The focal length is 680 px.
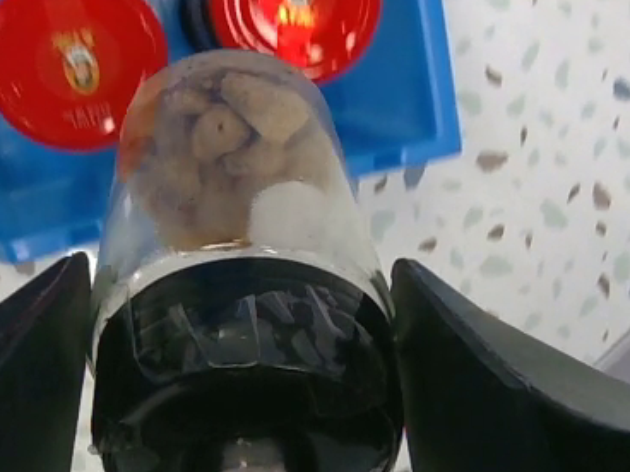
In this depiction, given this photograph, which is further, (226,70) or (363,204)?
(363,204)

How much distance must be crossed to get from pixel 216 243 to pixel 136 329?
21 millimetres

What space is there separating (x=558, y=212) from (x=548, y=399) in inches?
16.60

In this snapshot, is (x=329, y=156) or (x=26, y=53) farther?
(x=26, y=53)

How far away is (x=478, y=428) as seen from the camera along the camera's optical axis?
89 mm

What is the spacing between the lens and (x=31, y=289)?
12.0cm

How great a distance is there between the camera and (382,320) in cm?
13.0

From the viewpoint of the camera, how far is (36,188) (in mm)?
359

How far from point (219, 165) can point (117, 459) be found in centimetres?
6.3

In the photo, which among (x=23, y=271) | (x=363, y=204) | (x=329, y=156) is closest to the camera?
(x=329, y=156)

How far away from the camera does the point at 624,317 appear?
1.671ft

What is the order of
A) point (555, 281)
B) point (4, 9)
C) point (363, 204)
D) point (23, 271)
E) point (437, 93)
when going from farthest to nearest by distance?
point (555, 281)
point (363, 204)
point (23, 271)
point (437, 93)
point (4, 9)

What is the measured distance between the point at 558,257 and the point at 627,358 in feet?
0.35

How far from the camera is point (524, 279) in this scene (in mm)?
476

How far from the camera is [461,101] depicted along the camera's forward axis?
42.7 centimetres

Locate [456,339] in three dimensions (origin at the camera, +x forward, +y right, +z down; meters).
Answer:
(0.099, 0.020, 0.015)

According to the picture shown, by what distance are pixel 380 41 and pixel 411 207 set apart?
0.14 metres

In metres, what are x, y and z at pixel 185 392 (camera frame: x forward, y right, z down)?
(0.109, -0.021, 0.025)

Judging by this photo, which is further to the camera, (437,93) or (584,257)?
(584,257)

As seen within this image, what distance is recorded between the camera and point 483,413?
3.42 inches

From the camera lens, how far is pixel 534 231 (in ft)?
1.54

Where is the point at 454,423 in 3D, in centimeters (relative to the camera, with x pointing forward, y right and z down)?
(10.0, 2.0, 2.7)

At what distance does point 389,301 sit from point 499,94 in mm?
328
